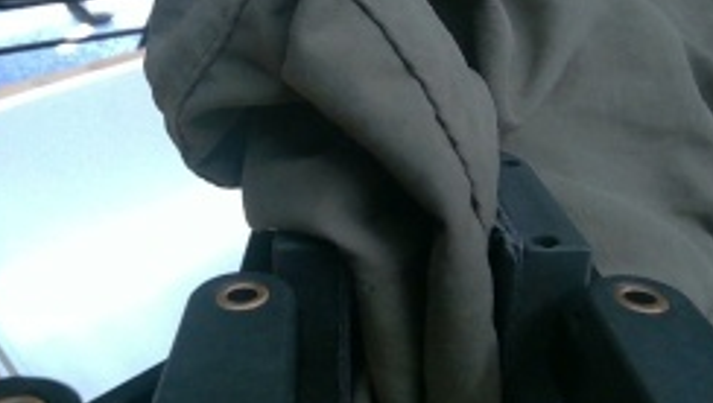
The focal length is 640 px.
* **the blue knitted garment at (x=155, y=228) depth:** not in frame
* **fabric pixel:** (x=384, y=121)
